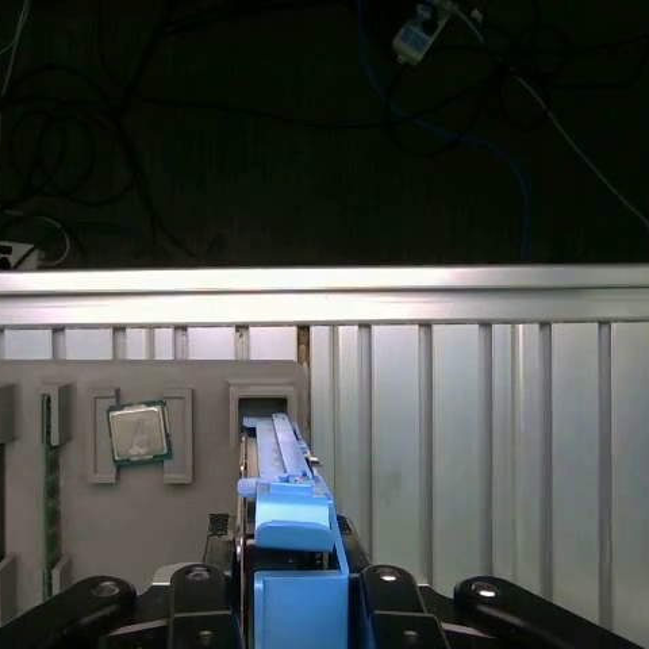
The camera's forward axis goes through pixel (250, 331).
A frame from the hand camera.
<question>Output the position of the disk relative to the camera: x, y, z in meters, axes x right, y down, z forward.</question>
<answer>[0.011, 0.043, 0.177]</answer>
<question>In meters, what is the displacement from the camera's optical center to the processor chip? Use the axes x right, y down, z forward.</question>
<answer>[-0.067, 0.062, 0.328]</answer>
